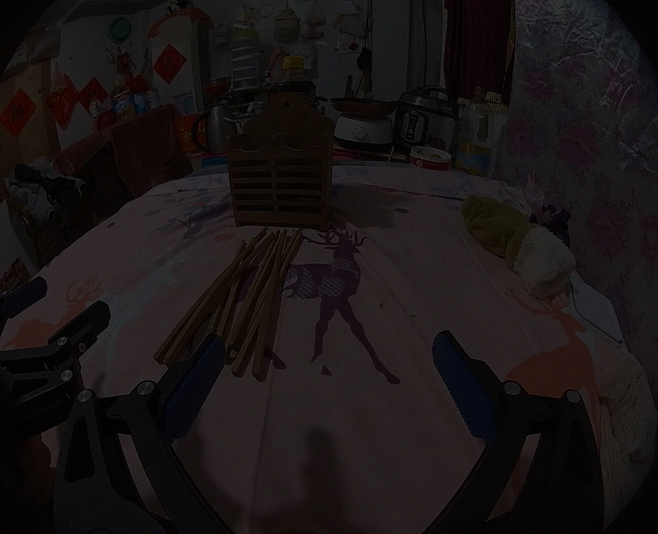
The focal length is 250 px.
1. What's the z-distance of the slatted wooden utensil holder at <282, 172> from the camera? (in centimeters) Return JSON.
{"result_cm": 32}
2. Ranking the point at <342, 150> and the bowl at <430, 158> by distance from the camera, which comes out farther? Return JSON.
{"result": "point at <342, 150>"}
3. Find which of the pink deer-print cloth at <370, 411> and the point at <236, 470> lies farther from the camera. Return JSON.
{"result": "pink deer-print cloth at <370, 411>"}
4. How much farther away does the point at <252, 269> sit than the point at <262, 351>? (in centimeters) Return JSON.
{"result_cm": 9}
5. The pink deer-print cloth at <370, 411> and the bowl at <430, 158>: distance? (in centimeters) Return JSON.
{"result_cm": 61}
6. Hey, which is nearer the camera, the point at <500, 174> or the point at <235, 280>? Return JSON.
{"result": "point at <235, 280>"}
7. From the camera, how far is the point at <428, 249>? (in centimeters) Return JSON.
{"result_cm": 31}
